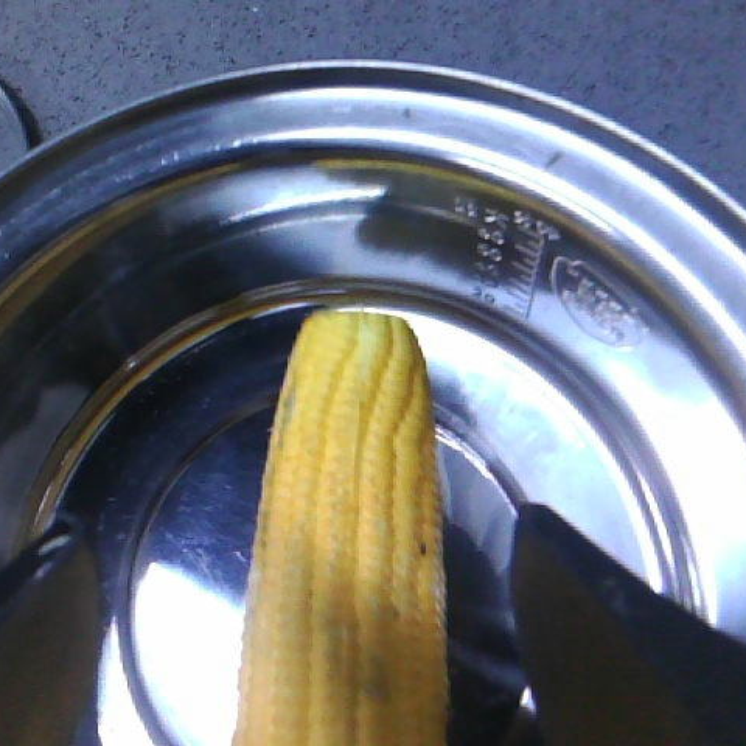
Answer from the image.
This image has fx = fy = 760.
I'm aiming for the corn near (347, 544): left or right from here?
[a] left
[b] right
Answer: b
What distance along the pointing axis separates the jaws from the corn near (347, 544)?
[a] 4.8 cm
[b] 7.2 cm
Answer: a
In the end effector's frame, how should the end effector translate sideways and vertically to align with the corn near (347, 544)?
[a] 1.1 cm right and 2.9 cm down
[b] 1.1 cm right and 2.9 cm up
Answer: a
